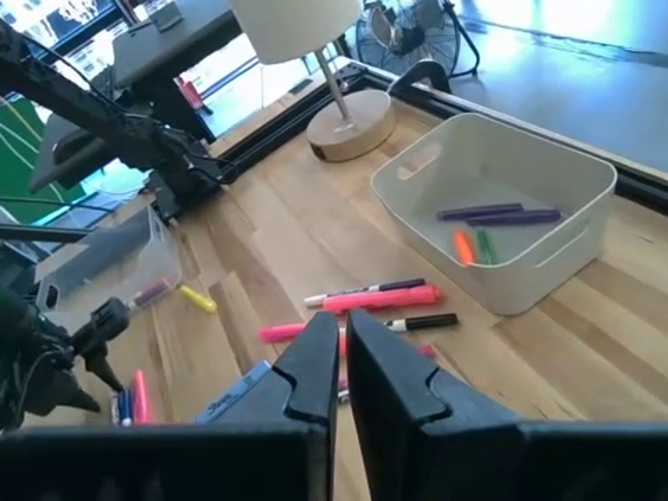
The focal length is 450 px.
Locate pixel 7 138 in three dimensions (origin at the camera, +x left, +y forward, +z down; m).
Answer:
(1.988, 2.589, -0.683)

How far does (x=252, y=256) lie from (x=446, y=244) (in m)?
0.26

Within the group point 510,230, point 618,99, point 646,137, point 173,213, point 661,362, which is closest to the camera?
point 661,362

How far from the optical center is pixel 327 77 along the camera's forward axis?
2.145 ft

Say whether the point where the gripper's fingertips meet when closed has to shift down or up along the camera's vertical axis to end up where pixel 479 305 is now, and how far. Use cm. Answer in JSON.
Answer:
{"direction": "down", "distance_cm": 3.2}

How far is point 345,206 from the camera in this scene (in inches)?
23.81

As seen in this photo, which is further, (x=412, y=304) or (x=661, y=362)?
(x=412, y=304)

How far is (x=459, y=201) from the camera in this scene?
1.702 ft

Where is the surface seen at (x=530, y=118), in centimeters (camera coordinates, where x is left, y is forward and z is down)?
(-82.7, 195.5, -55.5)

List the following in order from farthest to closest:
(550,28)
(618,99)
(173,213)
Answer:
1. (550,28)
2. (618,99)
3. (173,213)

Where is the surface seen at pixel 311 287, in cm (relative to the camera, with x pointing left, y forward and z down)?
(2.8, 52.9, 4.3)

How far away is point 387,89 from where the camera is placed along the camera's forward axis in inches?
28.32

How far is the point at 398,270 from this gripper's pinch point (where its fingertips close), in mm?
390

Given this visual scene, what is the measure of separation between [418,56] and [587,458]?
93.05 inches

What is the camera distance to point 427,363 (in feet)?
0.25

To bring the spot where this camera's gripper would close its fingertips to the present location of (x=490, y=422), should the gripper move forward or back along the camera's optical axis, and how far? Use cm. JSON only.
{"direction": "back", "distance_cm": 5.1}

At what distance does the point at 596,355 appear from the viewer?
0.36m

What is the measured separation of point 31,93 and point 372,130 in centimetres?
44.3

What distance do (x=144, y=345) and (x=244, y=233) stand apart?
0.21 m

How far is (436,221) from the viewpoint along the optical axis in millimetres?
513

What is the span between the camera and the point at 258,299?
1.805 feet

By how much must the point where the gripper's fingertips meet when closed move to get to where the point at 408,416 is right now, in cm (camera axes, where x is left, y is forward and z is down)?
(-0.7, -4.8, 0.4)

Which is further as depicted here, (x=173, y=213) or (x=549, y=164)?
(x=173, y=213)

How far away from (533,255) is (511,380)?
10.2 centimetres

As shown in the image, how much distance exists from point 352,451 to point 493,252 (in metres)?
0.23

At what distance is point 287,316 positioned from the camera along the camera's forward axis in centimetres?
51.3

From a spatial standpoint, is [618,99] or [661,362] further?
[618,99]
